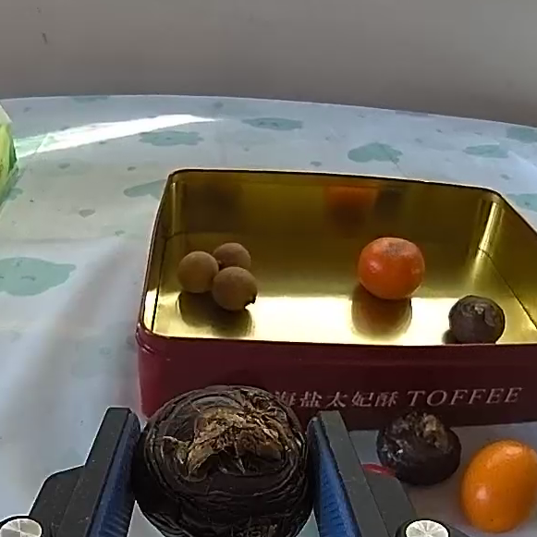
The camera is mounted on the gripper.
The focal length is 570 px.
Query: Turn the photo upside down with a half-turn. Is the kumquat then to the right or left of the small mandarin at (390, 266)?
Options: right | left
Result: left
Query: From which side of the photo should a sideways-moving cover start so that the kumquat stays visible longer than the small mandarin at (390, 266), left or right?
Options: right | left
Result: left
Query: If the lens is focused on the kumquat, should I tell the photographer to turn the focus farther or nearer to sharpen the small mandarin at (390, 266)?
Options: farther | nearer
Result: farther
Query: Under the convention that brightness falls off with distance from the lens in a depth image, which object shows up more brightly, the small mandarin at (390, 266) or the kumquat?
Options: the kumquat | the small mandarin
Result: the kumquat
